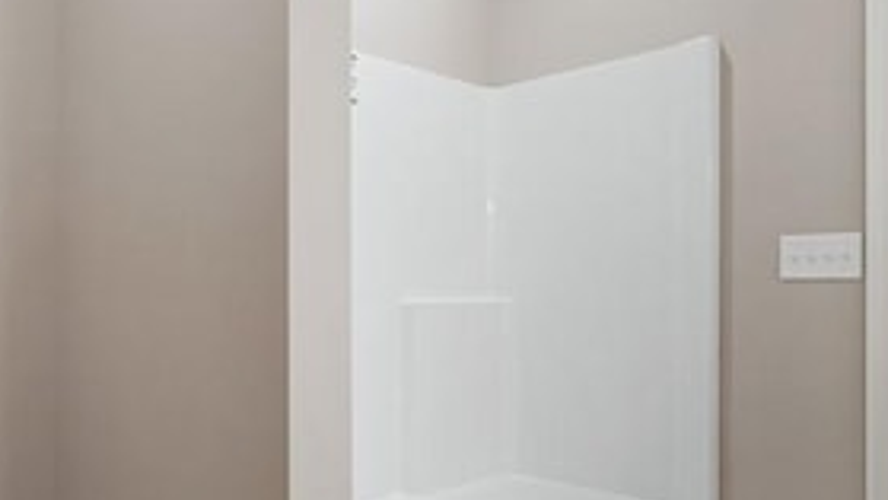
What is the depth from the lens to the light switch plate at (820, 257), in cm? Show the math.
Edge pixels: (778, 257), (862, 257)
Actual span across the line of sight ~ 23.3 cm
Span in pixels = 862 - 778 = 84 px
Focal length ~ 820 px
Depth = focal length * actual span / span in pixels = 820 * 23.3 / 84 = 227.5 cm
